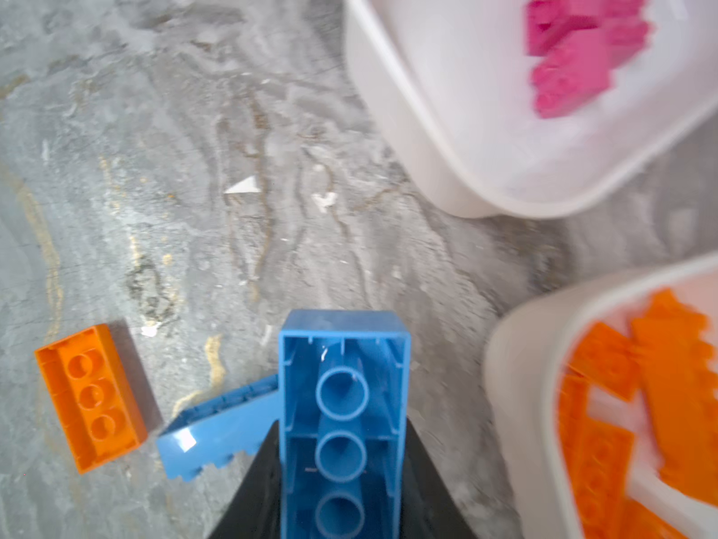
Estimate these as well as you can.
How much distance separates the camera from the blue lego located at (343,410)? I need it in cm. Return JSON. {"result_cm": 7.3}
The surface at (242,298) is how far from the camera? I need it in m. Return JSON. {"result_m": 0.172}
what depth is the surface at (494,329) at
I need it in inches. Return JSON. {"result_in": 7.8}
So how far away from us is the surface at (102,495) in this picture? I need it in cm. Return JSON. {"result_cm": 15.7}
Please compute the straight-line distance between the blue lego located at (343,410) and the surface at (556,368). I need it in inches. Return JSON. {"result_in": 3.9}
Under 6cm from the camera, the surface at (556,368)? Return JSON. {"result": false}
